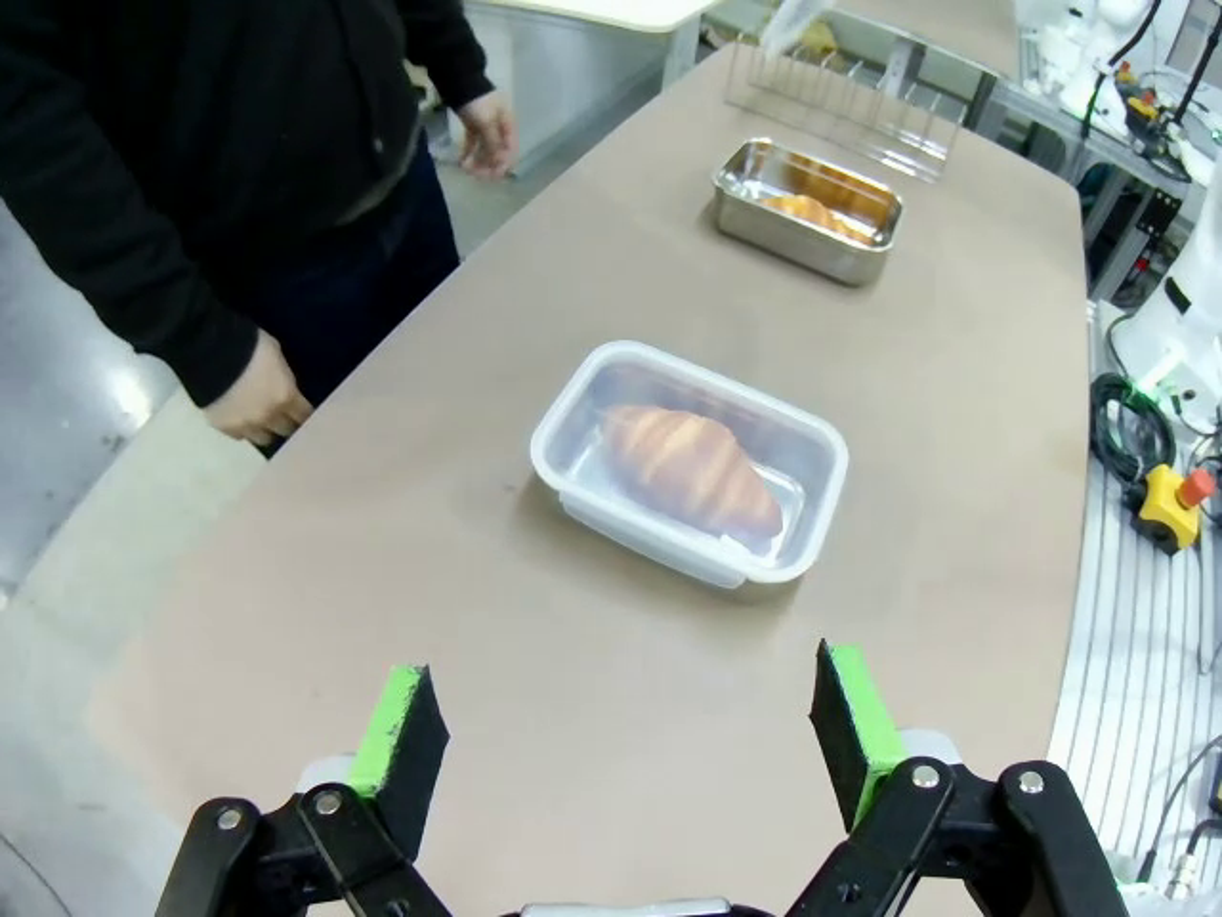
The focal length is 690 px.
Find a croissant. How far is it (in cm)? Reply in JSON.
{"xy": [676, 459], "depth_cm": 46.0}
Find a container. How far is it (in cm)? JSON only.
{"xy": [795, 449], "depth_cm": 47.0}
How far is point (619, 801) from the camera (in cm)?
36.9
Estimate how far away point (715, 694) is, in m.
0.41
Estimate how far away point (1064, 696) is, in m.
0.55
